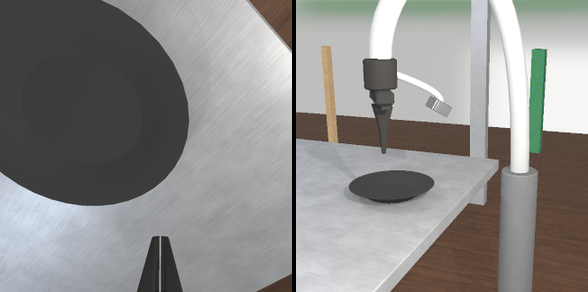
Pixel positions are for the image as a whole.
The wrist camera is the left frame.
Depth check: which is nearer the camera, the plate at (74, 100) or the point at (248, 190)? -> the plate at (74, 100)
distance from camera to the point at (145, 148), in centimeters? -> 21.7 cm
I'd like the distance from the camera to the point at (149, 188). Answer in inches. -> 8.8 in
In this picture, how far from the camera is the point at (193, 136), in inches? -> 8.5 in
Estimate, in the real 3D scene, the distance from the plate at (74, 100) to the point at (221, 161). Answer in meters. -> 0.159 m
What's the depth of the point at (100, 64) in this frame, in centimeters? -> 18.2 cm
